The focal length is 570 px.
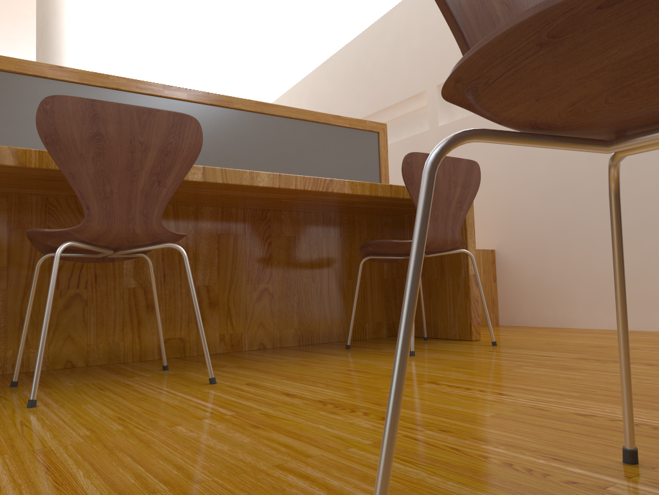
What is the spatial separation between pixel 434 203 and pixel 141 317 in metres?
1.10

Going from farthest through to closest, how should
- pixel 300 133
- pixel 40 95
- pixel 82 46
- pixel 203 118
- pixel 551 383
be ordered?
pixel 82 46, pixel 300 133, pixel 203 118, pixel 40 95, pixel 551 383

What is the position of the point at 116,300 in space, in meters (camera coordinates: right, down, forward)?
(-0.73, 0.18, 1.96)

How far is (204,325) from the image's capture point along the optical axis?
7.00ft

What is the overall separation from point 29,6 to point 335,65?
146 inches

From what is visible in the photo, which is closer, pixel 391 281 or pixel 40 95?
pixel 40 95

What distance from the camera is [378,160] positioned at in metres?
2.74

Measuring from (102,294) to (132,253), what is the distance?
1.31 ft

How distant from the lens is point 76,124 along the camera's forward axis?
1305 millimetres

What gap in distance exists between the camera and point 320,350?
2.15m

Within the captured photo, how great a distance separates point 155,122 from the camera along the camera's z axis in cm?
140

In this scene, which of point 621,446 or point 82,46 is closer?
point 621,446

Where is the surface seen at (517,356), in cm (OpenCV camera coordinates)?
(59, 34, 178)

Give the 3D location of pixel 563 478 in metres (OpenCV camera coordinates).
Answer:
(0.27, 0.27, 0.66)

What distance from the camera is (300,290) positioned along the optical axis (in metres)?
2.38

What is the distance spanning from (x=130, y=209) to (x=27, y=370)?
0.78 meters

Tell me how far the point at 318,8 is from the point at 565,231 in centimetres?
313

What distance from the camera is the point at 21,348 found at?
1505 mm

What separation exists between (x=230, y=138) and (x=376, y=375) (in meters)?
1.24

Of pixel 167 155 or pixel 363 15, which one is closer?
pixel 167 155

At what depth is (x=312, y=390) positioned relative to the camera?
51.0 inches

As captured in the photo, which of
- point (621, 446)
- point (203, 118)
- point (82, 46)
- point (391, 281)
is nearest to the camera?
point (621, 446)

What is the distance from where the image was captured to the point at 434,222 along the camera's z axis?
2.01 metres
